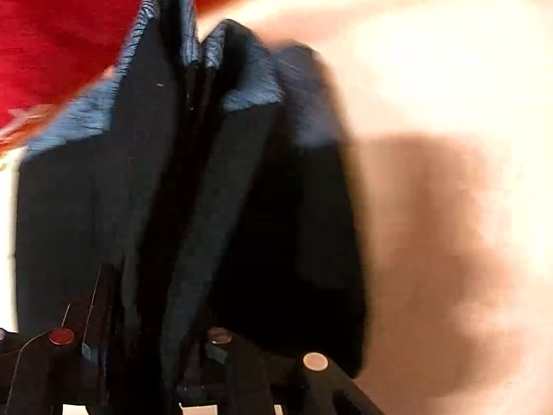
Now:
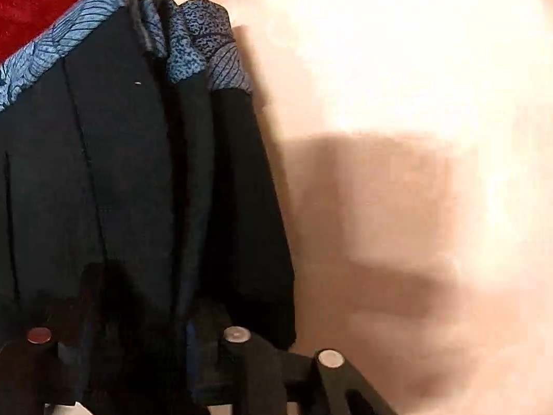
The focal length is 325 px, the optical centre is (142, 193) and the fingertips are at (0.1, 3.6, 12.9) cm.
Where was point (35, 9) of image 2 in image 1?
[118, 34]
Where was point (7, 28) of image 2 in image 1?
[85, 50]
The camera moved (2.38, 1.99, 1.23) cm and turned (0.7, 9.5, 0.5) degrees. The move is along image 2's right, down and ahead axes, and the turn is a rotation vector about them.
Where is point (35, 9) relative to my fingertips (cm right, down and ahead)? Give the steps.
Match in image 1: (118, 34)
Lens distortion: too large to triangulate
Depth by eye ≈ 20.4 cm
Right of the camera ≈ -8.0 cm
Down from the camera ≈ -13.7 cm
From the fingertips = (right, down, depth) − fingertips = (-8.0, -13.7, 20.4) − (0.1, 3.6, 12.9) = (-8.1, -17.3, 7.5) cm
Would the fingertips close on that exact spot? no
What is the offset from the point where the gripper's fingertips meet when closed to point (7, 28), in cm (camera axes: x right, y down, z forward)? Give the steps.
Match in image 1: (85, 50)
Lens distortion: too large to triangulate
Depth by eye ≈ 21.9 cm
Right of the camera ≈ -10.8 cm
Down from the camera ≈ -13.2 cm
From the fingertips = (right, down, depth) − fingertips = (-10.8, -13.2, 21.9) − (0.1, 3.6, 12.9) = (-10.9, -16.8, 9.0) cm
Would the fingertips close on that exact spot? no
